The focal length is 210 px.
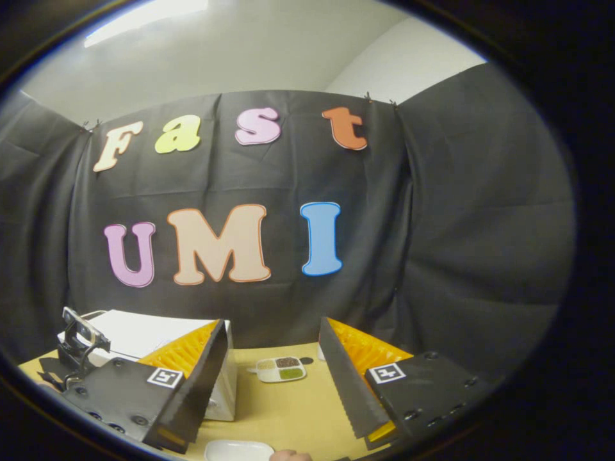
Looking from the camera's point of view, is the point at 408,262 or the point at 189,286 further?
the point at 408,262

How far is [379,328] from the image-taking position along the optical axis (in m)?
0.873

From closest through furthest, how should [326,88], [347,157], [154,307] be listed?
[154,307], [347,157], [326,88]

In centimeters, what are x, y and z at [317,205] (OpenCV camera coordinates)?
(3.9, -10.4, 76.7)

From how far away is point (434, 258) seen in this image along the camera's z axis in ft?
2.365

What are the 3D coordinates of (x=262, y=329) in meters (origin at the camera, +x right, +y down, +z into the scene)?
(-0.156, 0.431, 0.694)

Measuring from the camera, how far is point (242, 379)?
46.5 cm

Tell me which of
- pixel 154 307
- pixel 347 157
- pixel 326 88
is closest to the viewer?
pixel 154 307

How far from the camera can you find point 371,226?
807mm

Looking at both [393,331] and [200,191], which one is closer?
[200,191]

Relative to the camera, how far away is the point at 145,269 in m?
0.589

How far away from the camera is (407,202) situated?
84.7cm

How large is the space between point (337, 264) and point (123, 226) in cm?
87.3

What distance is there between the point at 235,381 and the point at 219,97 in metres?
1.258

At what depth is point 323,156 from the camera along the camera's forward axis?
0.779 m

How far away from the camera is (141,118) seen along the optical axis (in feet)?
2.018

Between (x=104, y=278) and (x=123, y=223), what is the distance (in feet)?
0.965

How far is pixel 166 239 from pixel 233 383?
59.9cm

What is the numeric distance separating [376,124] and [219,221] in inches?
34.50

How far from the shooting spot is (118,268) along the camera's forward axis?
0.551 metres

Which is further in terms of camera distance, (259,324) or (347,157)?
(347,157)

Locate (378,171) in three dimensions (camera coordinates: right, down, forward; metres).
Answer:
(0.316, -0.285, 0.832)

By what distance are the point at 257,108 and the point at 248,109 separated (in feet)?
0.140
